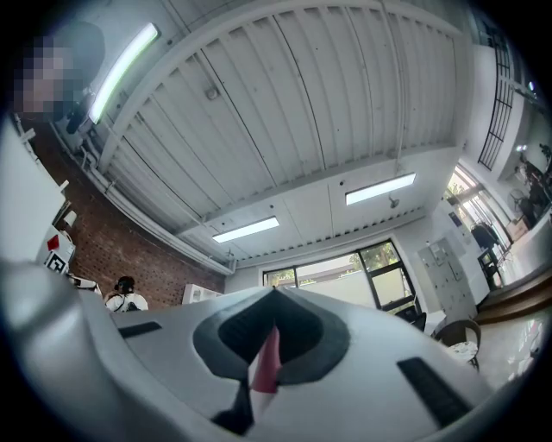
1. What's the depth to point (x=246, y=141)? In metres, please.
Roughly 1.355 m.
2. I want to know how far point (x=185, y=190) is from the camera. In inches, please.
Roughly 69.7 in from the viewpoint.
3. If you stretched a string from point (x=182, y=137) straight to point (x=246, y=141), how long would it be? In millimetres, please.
808 mm
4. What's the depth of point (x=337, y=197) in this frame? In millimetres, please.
I'd estimate 2079 mm.
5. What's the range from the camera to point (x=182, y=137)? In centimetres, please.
That's 119.5 cm.
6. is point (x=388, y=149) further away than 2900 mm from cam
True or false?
false
